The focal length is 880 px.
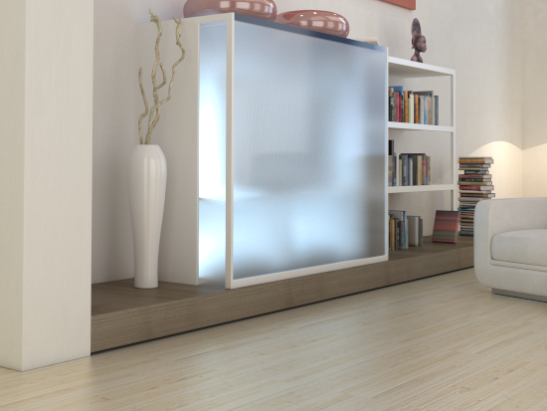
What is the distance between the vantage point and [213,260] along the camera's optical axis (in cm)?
453

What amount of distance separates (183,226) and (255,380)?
1.49 meters

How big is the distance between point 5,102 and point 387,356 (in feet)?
6.10

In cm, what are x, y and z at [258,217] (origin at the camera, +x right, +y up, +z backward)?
(-8, -6, -464)

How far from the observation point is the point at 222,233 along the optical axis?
4490mm

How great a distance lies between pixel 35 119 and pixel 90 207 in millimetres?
454

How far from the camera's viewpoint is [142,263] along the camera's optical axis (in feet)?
14.6

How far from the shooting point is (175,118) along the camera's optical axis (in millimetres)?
4637

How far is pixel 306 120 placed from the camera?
16.4ft

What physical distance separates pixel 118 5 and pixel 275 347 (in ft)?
6.75

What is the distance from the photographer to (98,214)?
4.62m

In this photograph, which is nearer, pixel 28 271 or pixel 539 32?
pixel 28 271

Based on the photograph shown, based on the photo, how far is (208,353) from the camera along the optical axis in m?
3.73

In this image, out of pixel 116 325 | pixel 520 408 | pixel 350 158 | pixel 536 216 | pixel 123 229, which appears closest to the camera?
pixel 520 408

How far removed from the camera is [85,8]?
3.55 meters

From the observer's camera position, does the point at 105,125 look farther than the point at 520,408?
Yes

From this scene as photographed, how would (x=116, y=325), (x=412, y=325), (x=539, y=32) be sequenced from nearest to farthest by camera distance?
(x=116, y=325) < (x=412, y=325) < (x=539, y=32)

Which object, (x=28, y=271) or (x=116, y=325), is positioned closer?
(x=28, y=271)

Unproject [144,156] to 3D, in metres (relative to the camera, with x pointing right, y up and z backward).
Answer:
(-0.64, 0.24, -4.38)

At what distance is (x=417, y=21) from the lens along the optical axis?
7.09m

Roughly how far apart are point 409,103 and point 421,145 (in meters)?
1.13

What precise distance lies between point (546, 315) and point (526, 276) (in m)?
0.55

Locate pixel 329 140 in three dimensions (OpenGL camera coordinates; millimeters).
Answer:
(330, 382, -5199)
